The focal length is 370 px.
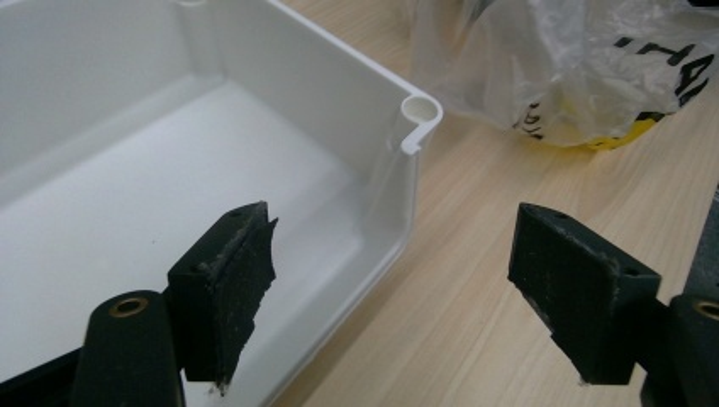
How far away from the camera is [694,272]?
0.24m

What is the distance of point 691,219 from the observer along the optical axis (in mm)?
251

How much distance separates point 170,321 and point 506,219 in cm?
21.1

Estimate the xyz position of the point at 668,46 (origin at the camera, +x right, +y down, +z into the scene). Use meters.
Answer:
(0.167, -0.085, 0.197)

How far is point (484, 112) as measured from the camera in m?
0.22

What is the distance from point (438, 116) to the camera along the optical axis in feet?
0.54

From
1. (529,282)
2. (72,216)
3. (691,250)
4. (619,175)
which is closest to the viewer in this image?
(529,282)

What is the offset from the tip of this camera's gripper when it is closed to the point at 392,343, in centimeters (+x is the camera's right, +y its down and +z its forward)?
(0.7, 6.4, 7.4)

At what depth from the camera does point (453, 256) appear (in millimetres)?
217

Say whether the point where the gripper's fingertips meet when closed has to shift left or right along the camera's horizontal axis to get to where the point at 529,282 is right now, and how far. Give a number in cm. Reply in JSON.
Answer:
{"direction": "right", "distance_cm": 3.3}

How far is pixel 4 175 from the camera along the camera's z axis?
208 mm

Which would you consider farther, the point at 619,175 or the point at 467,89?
the point at 619,175

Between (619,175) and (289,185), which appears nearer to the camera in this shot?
(289,185)

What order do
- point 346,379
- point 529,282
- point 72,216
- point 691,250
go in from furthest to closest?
point 691,250
point 72,216
point 346,379
point 529,282

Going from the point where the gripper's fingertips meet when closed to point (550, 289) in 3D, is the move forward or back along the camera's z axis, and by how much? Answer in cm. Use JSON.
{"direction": "back", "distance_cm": 2.9}

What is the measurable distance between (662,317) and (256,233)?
3.26 inches

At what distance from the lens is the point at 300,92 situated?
0.734ft

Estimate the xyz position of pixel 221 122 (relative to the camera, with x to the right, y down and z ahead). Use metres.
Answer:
(-0.094, -0.055, 0.248)

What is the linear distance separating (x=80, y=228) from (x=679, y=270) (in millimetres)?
357

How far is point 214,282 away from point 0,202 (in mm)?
219

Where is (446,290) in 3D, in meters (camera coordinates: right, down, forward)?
(0.049, 0.049, 0.206)

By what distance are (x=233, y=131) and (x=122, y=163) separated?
69 millimetres

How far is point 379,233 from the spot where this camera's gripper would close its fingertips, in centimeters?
8.9

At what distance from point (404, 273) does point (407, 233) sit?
33mm

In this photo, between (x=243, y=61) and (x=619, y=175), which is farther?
(x=619, y=175)

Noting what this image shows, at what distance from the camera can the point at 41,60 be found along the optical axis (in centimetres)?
19.3

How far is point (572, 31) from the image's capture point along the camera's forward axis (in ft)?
0.68
